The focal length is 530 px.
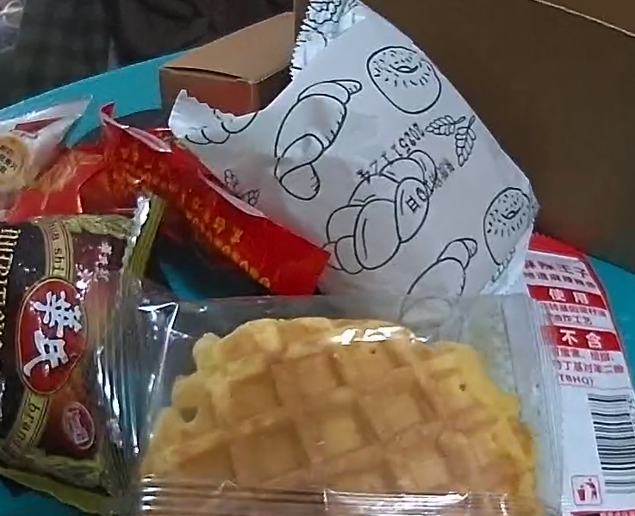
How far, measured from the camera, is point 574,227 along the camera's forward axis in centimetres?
17.1

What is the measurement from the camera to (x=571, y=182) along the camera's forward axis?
0.525 feet

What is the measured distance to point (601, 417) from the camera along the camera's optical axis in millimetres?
118

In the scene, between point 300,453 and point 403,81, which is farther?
point 403,81

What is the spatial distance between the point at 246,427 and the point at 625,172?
0.137 m

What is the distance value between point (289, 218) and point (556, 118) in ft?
0.294

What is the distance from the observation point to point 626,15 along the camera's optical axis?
0.956 ft

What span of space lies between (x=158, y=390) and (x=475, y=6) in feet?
0.428

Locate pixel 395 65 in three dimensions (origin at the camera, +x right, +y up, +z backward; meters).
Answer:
(0.019, 0.049, -0.127)

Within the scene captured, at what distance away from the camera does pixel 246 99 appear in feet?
0.592

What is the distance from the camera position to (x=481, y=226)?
0.129m

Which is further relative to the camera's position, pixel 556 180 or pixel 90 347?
pixel 556 180

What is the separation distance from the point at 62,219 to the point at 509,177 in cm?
12.0

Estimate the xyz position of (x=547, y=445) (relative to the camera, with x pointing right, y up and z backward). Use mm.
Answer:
(54, -42, -109)

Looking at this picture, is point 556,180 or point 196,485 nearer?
point 196,485

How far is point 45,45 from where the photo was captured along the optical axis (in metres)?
0.592

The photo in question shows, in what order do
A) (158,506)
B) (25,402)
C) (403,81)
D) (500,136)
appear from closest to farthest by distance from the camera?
1. (158,506)
2. (25,402)
3. (403,81)
4. (500,136)

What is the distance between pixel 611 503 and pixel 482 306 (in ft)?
0.193

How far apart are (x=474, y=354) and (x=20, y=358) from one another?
3.97 inches

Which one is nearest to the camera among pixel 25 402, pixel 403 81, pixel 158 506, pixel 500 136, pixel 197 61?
pixel 158 506

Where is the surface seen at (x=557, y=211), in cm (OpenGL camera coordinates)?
(8.2, 1.9, -17.1)

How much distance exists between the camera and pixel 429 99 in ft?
0.428

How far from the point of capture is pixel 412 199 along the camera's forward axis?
0.117m
